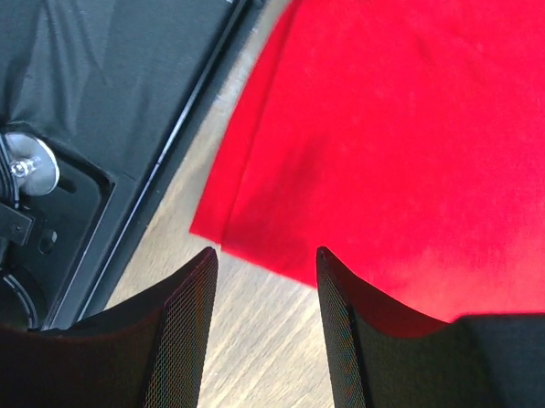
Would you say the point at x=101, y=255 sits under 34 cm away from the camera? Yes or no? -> yes
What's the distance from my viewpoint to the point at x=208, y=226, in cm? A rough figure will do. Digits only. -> 17
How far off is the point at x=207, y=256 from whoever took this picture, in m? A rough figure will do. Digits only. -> 0.13
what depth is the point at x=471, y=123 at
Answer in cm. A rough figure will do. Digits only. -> 14
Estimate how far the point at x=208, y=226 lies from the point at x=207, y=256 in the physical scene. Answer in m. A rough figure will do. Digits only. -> 0.04
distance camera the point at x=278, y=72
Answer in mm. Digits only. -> 142
